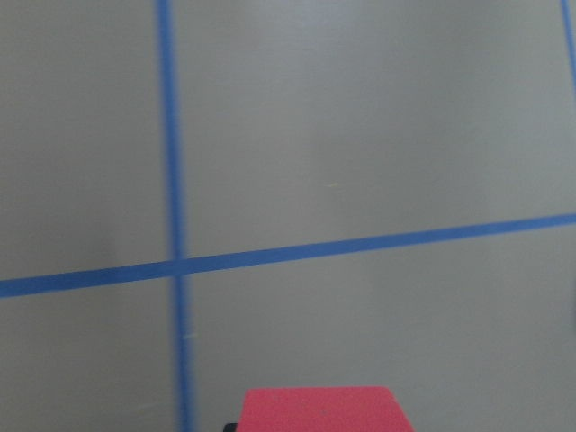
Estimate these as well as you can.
the spot at (484, 26) camera distance: 0.383 m
the spot at (36, 50) camera distance: 0.257 m
the spot at (562, 47) camera distance: 0.416 m
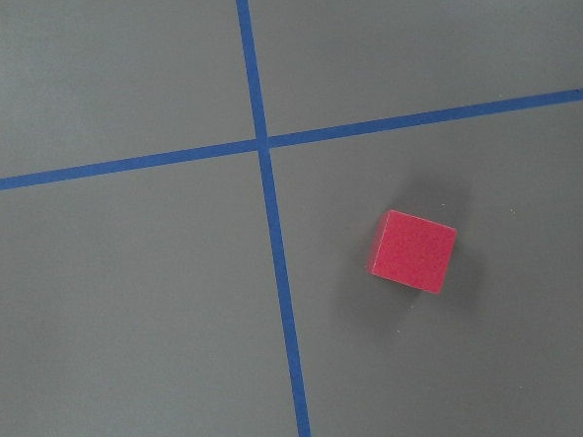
the spot at (75, 97) camera distance: 0.404 m
the spot at (37, 432) camera distance: 0.393 m
the spot at (58, 197) camera distance: 0.401 m
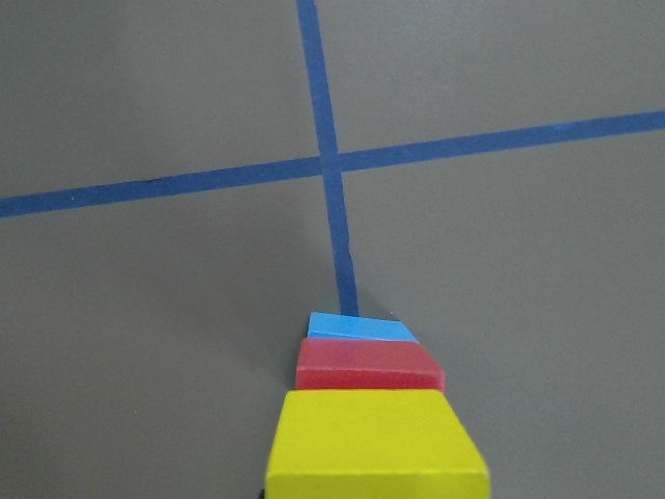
the spot at (185, 293) camera distance: 0.260 m
the spot at (428, 46) camera distance: 0.256 m
the spot at (200, 308) camera distance: 0.261 m
